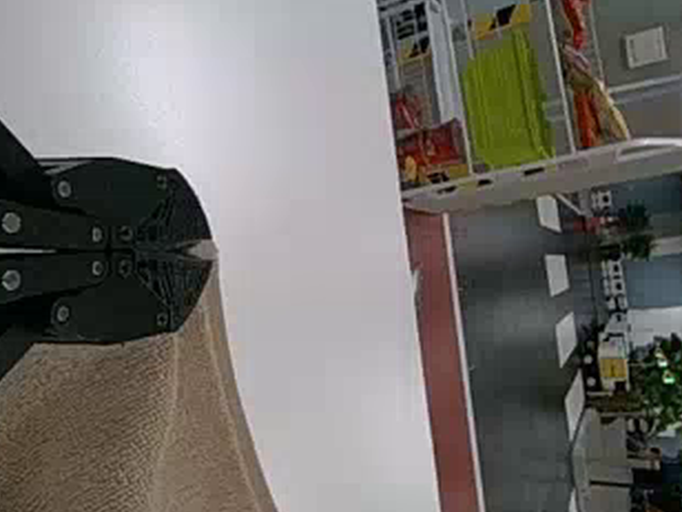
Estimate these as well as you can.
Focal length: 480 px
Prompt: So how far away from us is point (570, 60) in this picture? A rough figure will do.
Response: Roughly 1.2 m from the viewpoint.

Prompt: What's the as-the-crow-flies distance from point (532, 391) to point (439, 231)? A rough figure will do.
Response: They're about 2.4 m apart.

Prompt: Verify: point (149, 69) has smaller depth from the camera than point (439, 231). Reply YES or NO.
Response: YES

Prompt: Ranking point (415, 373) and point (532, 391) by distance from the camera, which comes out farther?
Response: That would be point (532, 391).

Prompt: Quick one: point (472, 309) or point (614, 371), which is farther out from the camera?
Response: Point (614, 371) is the farther one.

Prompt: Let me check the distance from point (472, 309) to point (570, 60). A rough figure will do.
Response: Just about 2.3 m.

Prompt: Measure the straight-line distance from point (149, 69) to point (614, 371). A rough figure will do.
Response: 8.7 m or so.

